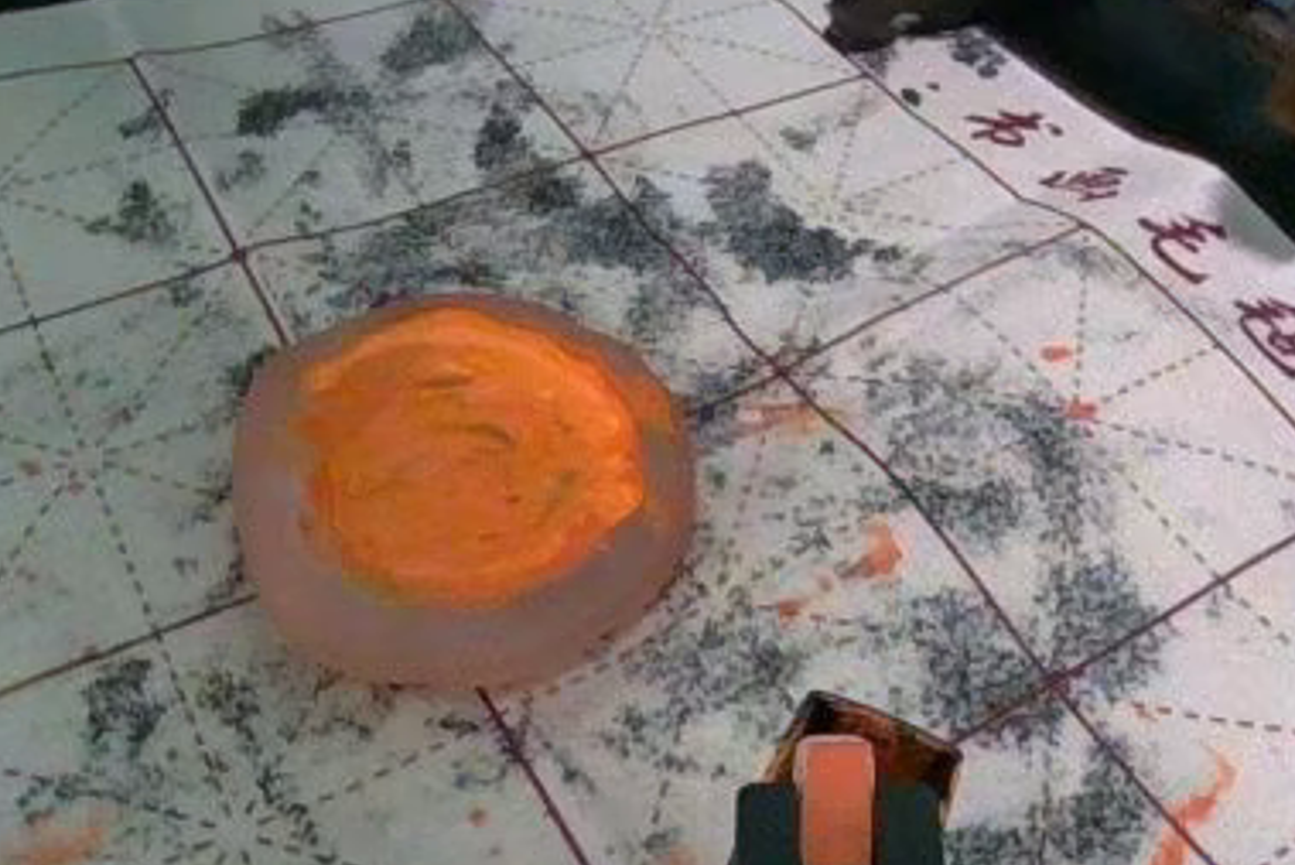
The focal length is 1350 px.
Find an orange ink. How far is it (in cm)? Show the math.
Location: (473, 439)
Edges: (303, 431), (644, 488)
Apparent size = √((644 − 303)² + (488 − 431)²) = 346 px
True size ≈ 7.3 cm
Depth = focal length × true size ÷ apparent size = 1350 × 7.3 ÷ 346 = 28.5 cm
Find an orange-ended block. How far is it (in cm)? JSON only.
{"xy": [835, 767], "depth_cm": 15.8}
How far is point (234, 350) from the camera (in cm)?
31.6
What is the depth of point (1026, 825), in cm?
24.7
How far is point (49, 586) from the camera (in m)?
0.266
